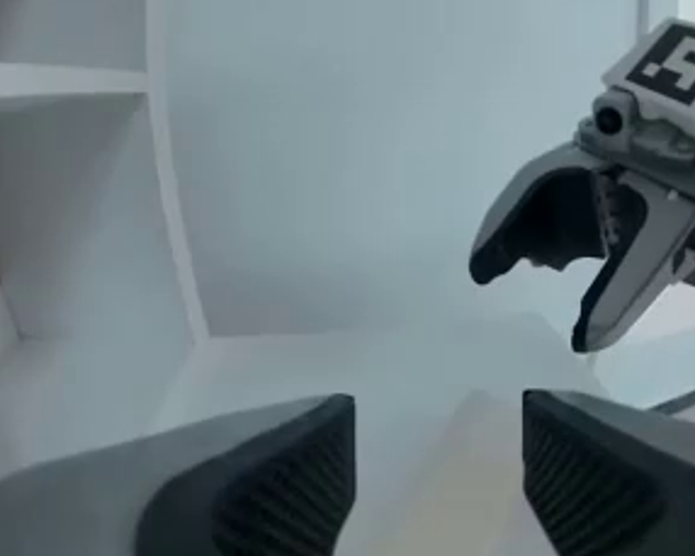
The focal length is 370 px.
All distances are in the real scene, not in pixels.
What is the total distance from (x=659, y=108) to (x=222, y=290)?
0.728 m

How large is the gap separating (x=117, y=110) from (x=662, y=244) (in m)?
0.386

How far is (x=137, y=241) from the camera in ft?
1.060

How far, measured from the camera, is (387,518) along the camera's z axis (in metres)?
0.212

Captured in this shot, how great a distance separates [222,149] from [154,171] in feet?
1.123

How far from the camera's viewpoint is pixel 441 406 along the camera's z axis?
291 millimetres

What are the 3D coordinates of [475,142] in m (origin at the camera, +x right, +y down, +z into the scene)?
(0.221, -0.243, 0.591)

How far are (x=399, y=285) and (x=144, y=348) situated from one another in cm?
46.6

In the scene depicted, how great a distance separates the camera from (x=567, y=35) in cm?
49.2

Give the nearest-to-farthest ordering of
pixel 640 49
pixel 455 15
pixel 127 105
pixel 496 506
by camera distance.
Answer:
pixel 640 49 < pixel 496 506 < pixel 127 105 < pixel 455 15

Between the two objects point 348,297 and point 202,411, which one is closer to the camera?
point 202,411

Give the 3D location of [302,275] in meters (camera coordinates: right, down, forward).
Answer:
(-0.085, -0.004, 0.710)

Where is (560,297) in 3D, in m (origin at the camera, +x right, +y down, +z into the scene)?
(0.476, 0.056, 0.740)

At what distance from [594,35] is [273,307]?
32.45 inches

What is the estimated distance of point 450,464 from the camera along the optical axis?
0.241 metres

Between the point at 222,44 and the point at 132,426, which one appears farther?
the point at 222,44

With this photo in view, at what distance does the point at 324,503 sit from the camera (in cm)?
9.7

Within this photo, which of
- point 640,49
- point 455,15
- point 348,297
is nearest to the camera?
point 640,49

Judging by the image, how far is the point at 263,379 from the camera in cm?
34.5

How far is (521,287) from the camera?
0.726m

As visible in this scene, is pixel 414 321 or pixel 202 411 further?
pixel 414 321

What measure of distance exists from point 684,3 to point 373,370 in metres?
1.639

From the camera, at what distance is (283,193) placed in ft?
2.099
